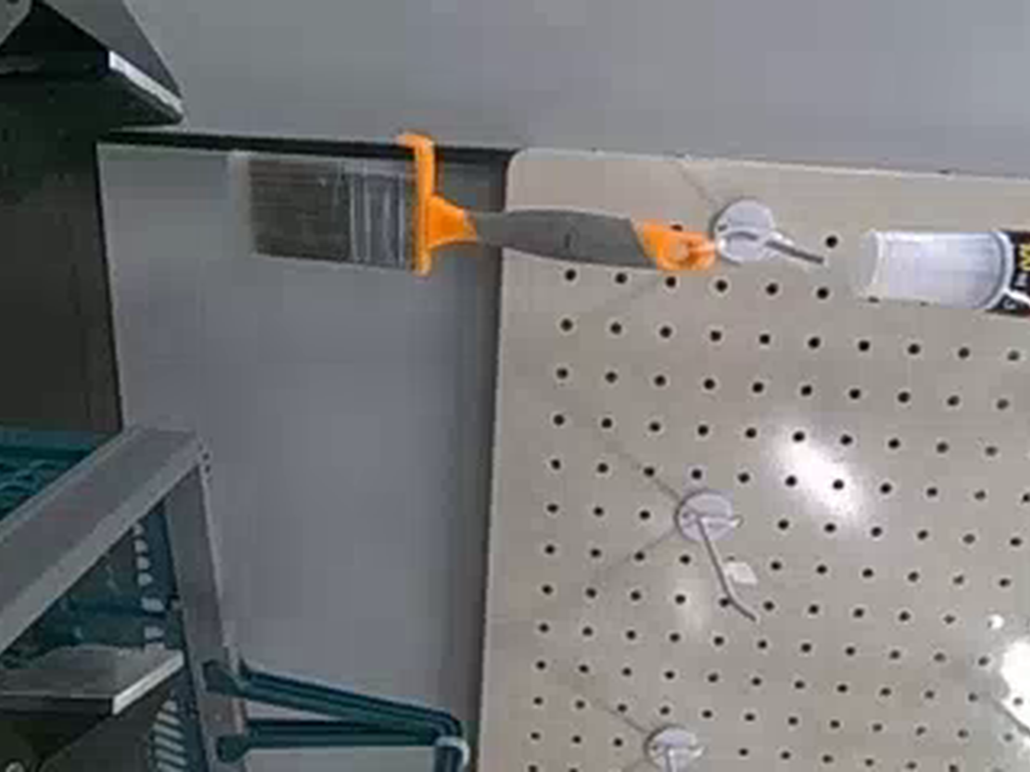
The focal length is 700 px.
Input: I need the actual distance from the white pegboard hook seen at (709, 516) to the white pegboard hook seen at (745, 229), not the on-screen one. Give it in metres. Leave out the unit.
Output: 0.175
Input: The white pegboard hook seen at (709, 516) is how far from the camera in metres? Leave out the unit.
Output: 0.436
